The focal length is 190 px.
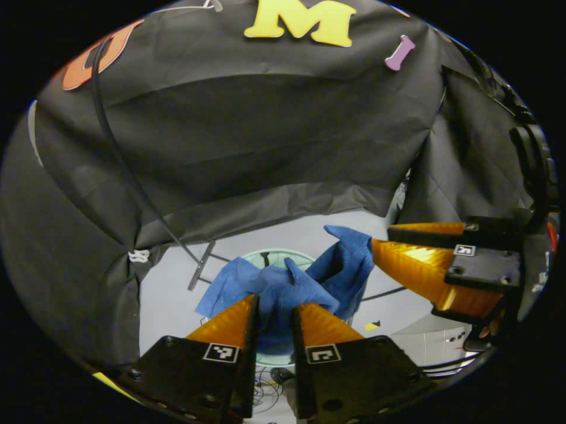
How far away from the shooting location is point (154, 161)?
50.8cm

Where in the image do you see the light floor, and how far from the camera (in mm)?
(163, 307), 657 mm

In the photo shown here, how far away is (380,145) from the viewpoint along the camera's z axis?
2.156 ft

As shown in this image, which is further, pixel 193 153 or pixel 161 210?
pixel 161 210

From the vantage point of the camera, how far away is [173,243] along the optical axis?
33.61 inches

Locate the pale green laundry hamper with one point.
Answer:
(271, 257)

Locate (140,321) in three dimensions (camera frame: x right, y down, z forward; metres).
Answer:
(-0.709, 0.612, 0.576)

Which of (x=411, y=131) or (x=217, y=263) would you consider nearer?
(x=411, y=131)

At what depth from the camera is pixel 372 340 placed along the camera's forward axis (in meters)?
0.06

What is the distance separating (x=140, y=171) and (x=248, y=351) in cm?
69.7

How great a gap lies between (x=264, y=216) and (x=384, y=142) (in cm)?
66.0

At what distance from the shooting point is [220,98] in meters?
0.43

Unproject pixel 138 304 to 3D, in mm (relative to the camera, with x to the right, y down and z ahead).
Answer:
(-730, 527, 630)

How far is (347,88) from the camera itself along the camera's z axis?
1.547ft

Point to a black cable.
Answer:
(120, 161)

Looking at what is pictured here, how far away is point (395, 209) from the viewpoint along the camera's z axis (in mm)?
1082

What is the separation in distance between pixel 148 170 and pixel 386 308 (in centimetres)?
118.7

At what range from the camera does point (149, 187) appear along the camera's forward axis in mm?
575

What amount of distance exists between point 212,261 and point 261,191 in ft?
1.50

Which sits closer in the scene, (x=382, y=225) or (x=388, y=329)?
(x=388, y=329)
